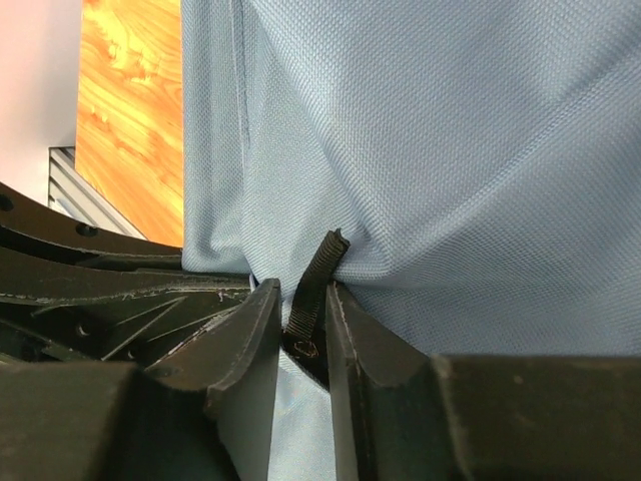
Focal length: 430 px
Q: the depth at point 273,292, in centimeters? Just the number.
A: 12.7
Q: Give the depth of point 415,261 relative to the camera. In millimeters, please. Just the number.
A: 113
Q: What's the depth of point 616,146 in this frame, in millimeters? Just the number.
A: 93
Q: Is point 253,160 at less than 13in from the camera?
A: Yes.
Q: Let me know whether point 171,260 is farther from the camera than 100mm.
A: Yes.
